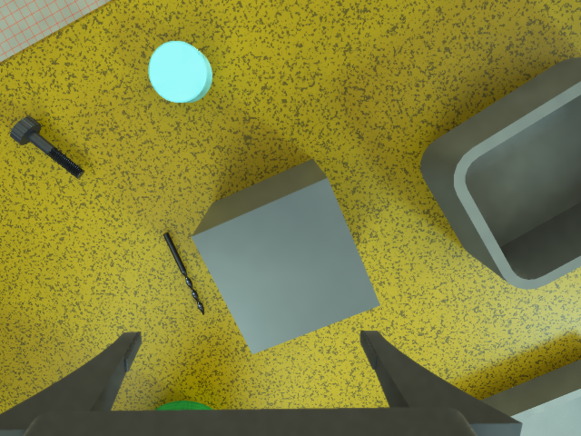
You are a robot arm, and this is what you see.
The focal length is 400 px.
**Estimate the extra distance from the camera to the tray @ x=549, y=169 compared with the cube @ x=284, y=257.**
5.4cm

**Estimate the extra distance from the camera to the bolt @ x=31, y=133 compared with the spot at pixel x=324, y=218.**
3.4cm

**Estimate the extra distance from the camera to the spot at pixel x=148, y=314 compared with the cylinder @ x=180, y=72.**
5.4cm

**Estimate the extra distance from the camera to the spot at pixel x=568, y=178 compared with the spot at pixel x=310, y=271.**
5.4cm

**Estimate the extra distance from the camera to the spot at pixel x=31, y=354 compared with the spot at pixel x=324, y=98.**
3.2cm

**Estimate the distance from the camera to the spot at pixel x=80, y=116.**
20.6cm

